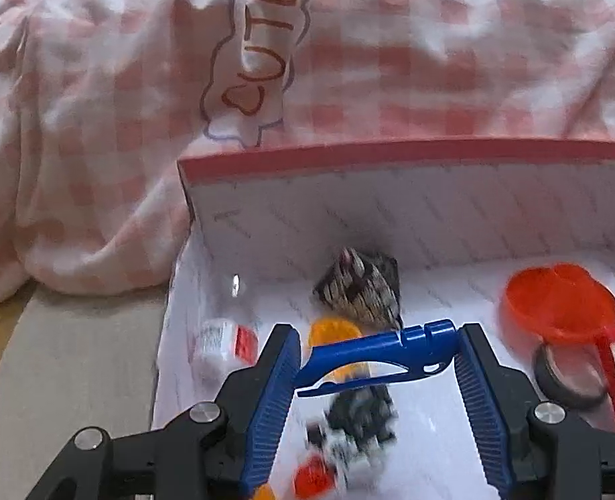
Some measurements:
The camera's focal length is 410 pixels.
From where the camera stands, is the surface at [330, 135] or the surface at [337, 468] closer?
the surface at [337, 468]
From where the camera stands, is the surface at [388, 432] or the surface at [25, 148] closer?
the surface at [388, 432]
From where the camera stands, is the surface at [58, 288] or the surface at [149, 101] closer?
the surface at [149, 101]
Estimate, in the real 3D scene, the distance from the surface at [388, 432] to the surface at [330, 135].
around 15.4 centimeters
